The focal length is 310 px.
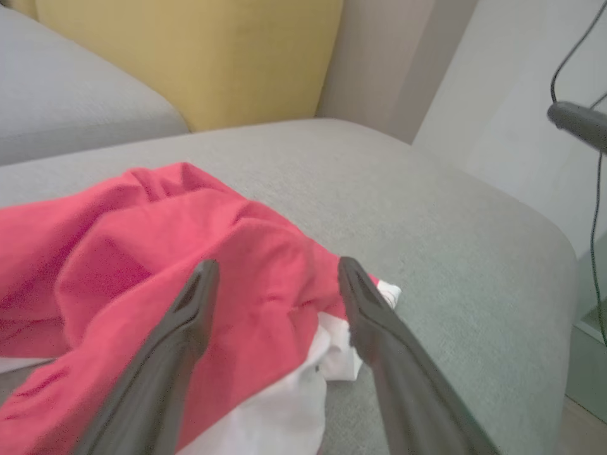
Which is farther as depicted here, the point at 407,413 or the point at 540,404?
the point at 540,404

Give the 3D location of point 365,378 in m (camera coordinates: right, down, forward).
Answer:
(0.038, 0.093, 0.189)

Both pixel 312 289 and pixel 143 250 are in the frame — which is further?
pixel 312 289

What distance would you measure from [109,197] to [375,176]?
1.154 ft

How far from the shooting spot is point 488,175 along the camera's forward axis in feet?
2.79

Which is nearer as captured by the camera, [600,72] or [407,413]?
[407,413]

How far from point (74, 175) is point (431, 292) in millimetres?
339

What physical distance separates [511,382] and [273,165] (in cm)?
30.3

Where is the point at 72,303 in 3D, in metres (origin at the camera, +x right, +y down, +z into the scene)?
(-0.094, 0.031, 0.116)

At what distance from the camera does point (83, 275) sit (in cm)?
11.6

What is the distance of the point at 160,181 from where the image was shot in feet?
0.49

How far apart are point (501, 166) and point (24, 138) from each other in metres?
1.00

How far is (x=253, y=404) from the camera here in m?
0.11

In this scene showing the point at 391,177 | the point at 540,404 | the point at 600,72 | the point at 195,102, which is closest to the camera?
the point at 540,404

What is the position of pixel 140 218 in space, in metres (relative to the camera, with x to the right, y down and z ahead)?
(-0.068, -0.004, 0.124)

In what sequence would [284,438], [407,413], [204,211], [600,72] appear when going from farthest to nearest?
[600,72] > [204,211] > [284,438] > [407,413]

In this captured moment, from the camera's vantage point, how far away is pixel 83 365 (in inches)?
3.39

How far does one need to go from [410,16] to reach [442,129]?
346 millimetres

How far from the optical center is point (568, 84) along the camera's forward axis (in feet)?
2.38

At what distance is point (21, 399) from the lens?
8.6 centimetres

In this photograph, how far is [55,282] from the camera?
0.415 ft

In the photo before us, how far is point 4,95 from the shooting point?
0.41 metres

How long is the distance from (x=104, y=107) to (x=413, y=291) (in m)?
0.54
